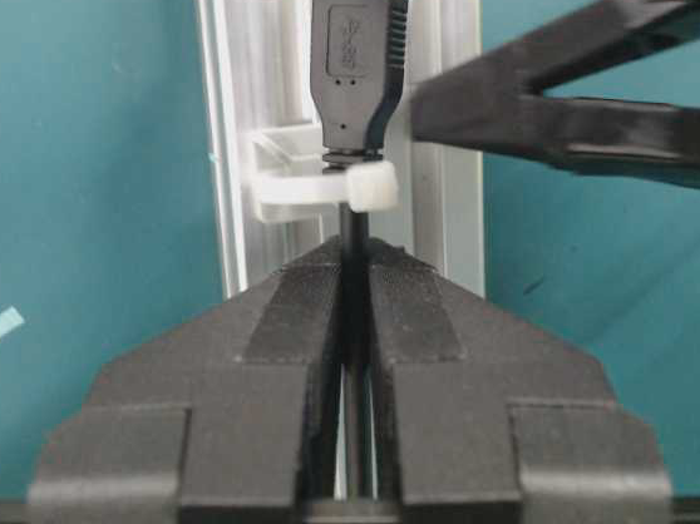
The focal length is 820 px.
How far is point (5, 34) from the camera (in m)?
0.177
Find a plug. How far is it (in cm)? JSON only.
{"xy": [360, 35], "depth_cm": 14.2}
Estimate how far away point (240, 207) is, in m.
0.173
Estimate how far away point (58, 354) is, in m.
0.194
